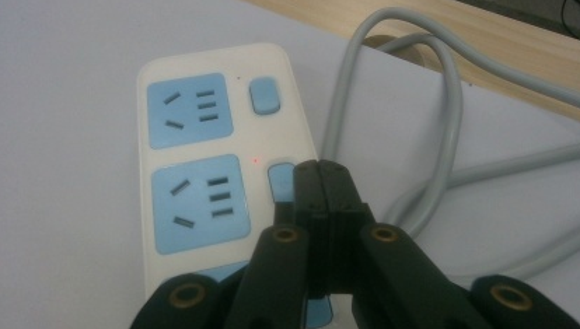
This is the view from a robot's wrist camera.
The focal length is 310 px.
- what is distance of the small red light at (255, 161) to the camera
- 0.123 m.
- Would you say the power strip at (224, 171) lies more than 0.3 m from where the camera is? Return a boolean.
- False
- How much farther from the viewer is the point at (475, 24) than the point at (66, 200)?
- 0.088 m.
- How far is the point at (450, 107) from where the picture was taken?
- 0.158 m.
- Tell me how far into the scene the point at (112, 56) sits, measured from the camera.
- 0.179 m.
- The point at (427, 30) is how far from the camera?
- 0.201 m.
